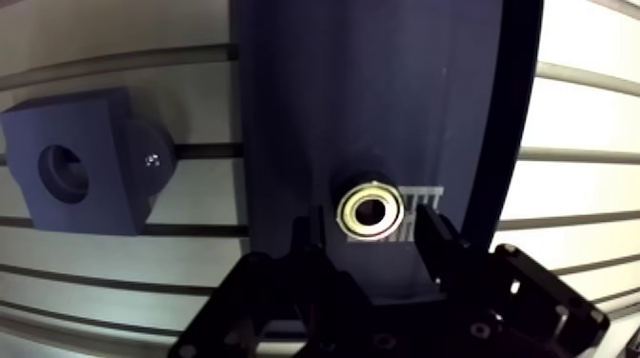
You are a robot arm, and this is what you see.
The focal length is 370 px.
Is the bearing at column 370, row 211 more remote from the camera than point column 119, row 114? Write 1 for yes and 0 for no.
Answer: 1
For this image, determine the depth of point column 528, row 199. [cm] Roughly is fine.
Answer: about 20 centimetres
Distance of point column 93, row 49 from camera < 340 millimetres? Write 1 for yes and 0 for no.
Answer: 1
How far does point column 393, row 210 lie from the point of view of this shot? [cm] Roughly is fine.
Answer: about 18 centimetres
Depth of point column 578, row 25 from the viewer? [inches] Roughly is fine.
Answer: about 6 inches
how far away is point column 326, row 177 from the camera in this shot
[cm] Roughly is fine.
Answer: about 18 centimetres
